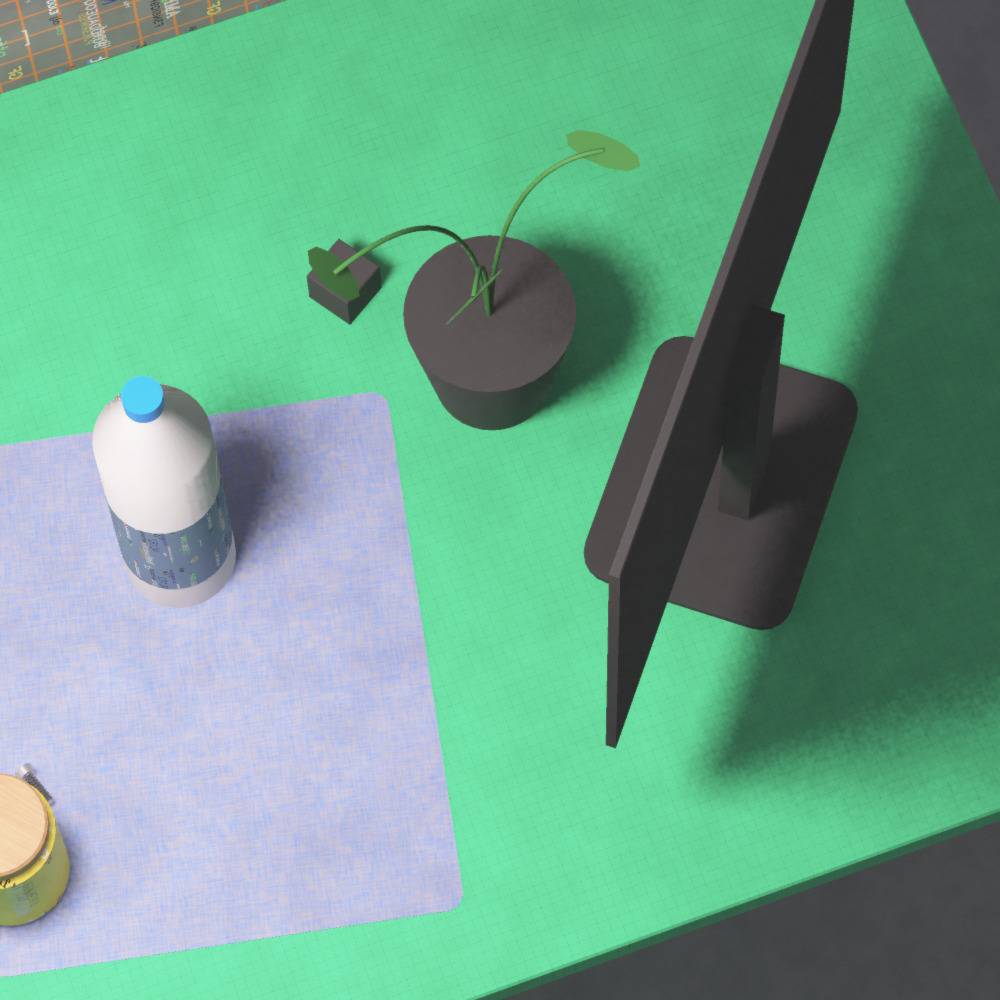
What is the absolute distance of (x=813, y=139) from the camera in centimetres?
312.8

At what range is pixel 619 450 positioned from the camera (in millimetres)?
3295

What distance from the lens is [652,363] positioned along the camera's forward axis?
3322 mm

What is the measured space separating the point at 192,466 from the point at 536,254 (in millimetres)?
360

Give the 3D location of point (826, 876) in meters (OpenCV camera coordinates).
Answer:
(0.249, 0.287, 3.178)

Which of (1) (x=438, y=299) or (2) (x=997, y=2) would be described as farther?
(2) (x=997, y=2)

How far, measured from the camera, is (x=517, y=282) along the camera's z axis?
323.0 cm

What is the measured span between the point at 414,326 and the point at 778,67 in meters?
0.429

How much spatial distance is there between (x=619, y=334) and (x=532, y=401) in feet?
0.390

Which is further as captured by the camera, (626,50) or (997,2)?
(997,2)

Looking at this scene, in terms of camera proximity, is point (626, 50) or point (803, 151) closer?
point (803, 151)

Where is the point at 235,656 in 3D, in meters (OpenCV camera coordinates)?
(-0.206, 0.122, 3.243)

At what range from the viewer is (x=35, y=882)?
10.139ft

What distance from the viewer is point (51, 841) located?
308.2 cm

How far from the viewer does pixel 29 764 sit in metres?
3.199

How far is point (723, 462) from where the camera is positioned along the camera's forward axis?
3.181 metres

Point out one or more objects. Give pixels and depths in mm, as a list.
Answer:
- cube (362,274): 3322 mm
- monitor (727,416): 3100 mm

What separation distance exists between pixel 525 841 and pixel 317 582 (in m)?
0.268
